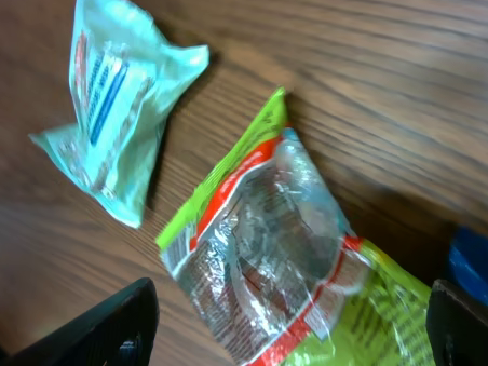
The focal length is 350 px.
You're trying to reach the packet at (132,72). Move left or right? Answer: left
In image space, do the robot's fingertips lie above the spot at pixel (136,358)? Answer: yes
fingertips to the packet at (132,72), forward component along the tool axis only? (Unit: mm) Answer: around 114 millimeters
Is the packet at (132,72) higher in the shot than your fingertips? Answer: yes
